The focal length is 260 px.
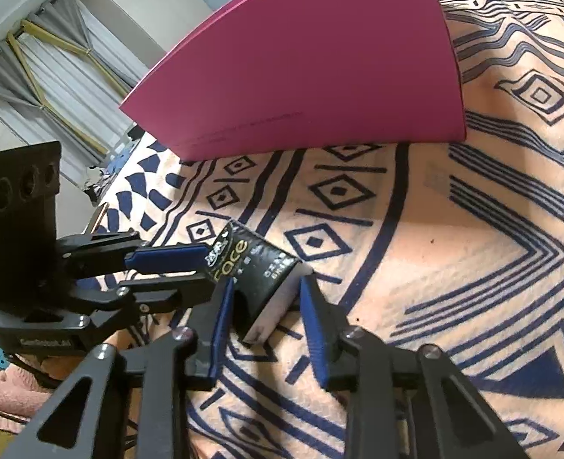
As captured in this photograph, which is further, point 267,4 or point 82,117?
point 82,117

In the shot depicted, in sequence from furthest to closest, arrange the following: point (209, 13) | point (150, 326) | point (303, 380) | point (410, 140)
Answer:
point (209, 13) → point (150, 326) → point (410, 140) → point (303, 380)

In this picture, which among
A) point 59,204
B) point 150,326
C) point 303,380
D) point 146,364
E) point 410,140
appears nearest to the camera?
point 146,364

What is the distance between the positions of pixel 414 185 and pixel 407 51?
0.064 m

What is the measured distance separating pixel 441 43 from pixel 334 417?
153mm

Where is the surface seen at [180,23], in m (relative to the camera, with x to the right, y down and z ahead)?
(-0.947, -1.977, 1.820)

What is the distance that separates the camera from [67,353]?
7.7 cm

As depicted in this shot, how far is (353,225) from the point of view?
0.129m

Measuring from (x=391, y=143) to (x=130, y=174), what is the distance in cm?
45.9

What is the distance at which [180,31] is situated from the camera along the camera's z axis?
185.5 centimetres

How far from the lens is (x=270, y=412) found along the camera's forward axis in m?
0.098

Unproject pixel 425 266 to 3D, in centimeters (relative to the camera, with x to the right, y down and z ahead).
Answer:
(6.1, 1.6, 9.9)

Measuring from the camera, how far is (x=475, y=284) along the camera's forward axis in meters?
0.082

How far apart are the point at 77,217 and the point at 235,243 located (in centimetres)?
213.6

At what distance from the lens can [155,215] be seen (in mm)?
262

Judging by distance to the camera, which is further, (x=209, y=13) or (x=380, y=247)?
(x=209, y=13)

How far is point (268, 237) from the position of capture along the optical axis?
0.518ft

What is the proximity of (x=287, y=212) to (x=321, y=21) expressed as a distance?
107 mm

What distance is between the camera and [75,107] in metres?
1.656

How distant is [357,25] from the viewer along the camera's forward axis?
0.080 m

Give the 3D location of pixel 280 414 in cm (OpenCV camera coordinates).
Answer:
(0.1, 8.2, 9.6)

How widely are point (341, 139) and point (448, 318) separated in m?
0.118

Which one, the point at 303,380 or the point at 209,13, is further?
the point at 209,13
